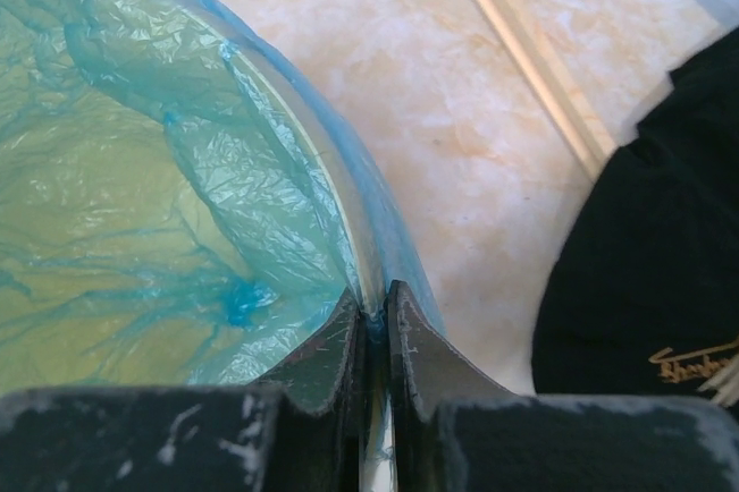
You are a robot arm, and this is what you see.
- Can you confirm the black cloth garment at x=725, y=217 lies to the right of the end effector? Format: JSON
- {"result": true}
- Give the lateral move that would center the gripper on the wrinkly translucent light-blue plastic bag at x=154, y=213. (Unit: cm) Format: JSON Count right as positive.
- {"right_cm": -10.4}
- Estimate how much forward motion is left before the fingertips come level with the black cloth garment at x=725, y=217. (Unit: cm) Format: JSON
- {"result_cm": 17.0}
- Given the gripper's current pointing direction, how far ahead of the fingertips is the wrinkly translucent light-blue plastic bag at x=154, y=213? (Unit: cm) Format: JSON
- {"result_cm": 6.6}
